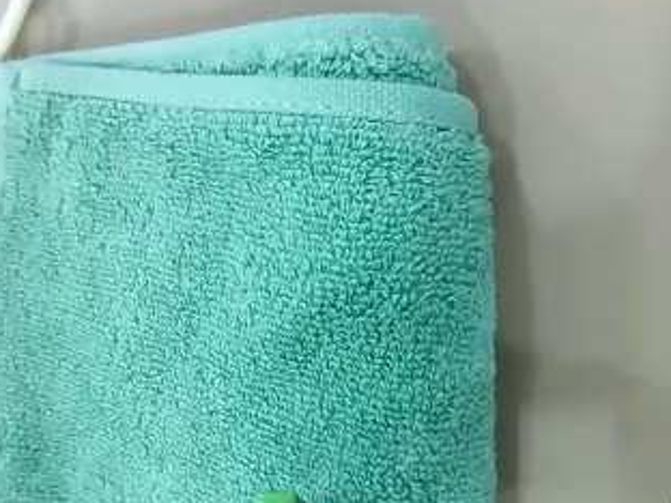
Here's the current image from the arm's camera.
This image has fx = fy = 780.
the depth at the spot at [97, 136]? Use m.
Roughly 0.184 m.
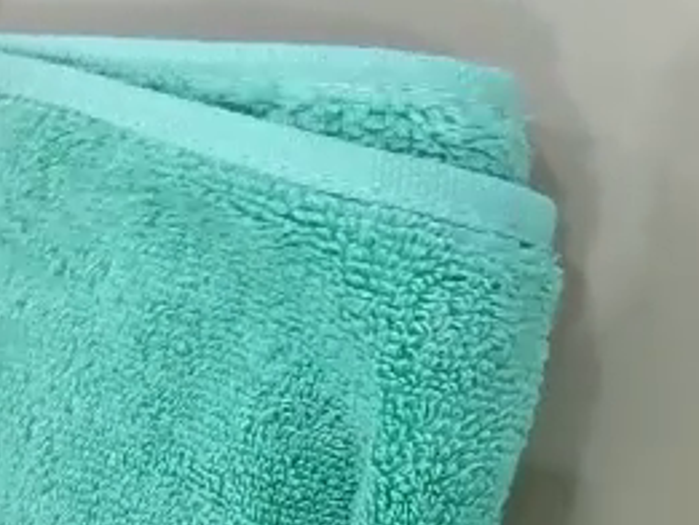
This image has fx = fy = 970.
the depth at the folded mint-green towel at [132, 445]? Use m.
Roughly 0.152 m.
